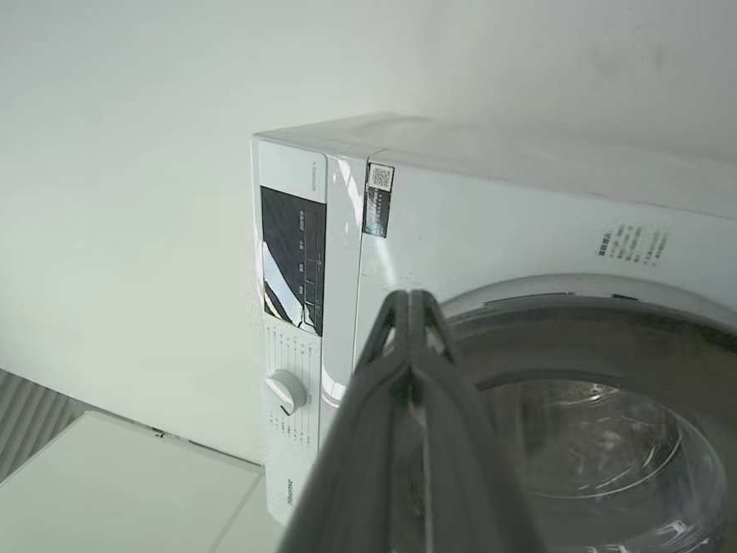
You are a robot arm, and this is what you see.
(1) Estimate how far from the lens the control panel seen at (x=295, y=259) is. Use millimetres. Answer in a sentence.
Solution: From the lens, the control panel seen at (x=295, y=259) is about 440 mm away.
(2) Estimate how far from the lens the spot at (x=550, y=178) is. Use millimetres. Answer in a sentence.
Solution: From the lens, the spot at (x=550, y=178) is about 349 mm away.
(3) Estimate how far from the lens the spot at (x=35, y=39) is. Use millimetres. Answer in a sentence.
Solution: From the lens, the spot at (x=35, y=39) is about 1137 mm away.
(4) Estimate how far from the lens the spot at (x=567, y=270) is. Use millimetres. Answer in a sentence.
Solution: From the lens, the spot at (x=567, y=270) is about 340 mm away.
(5) Estimate how far from the lens the spot at (x=652, y=98) is. Use millimetres. Answer in a sentence.
Solution: From the lens, the spot at (x=652, y=98) is about 738 mm away.
